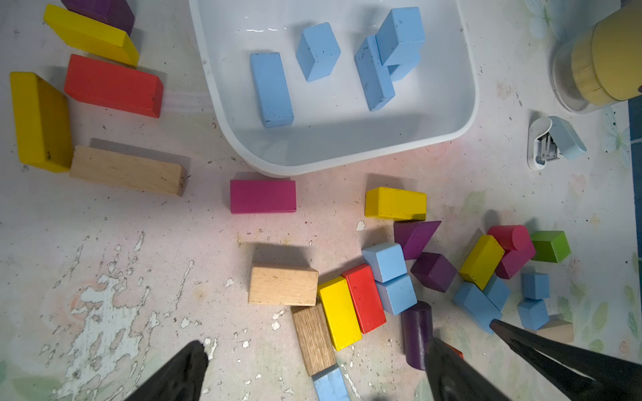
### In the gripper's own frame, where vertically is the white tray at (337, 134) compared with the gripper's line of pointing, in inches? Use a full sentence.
In the gripper's frame, the white tray sits relative to its pointing line, up or down, at 2.0 inches up.

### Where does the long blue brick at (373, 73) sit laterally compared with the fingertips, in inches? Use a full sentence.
Seen from the wrist camera, the long blue brick at (373, 73) is offset from the fingertips by 2.4 inches right.

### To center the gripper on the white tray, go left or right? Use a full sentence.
In the photo, the white tray is found to the right of the gripper.

